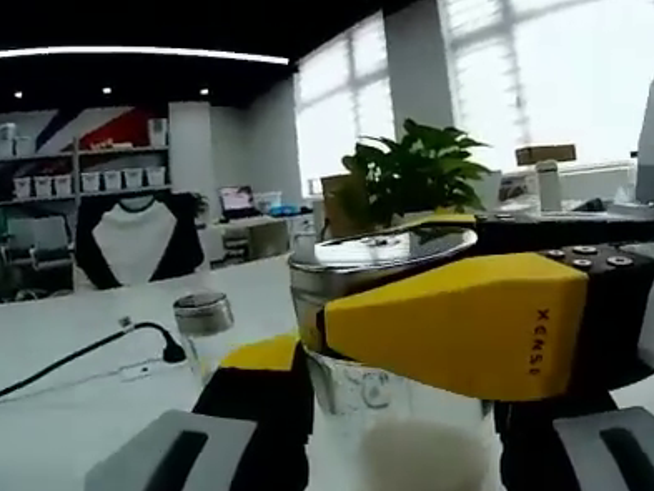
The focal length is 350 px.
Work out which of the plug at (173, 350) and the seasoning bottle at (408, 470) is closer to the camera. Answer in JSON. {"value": "seasoning bottle"}
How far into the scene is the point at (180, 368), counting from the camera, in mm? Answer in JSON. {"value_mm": 425}
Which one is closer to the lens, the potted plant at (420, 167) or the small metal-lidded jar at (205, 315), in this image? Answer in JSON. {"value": "small metal-lidded jar"}
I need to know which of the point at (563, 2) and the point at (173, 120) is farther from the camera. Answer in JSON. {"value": "point at (173, 120)"}
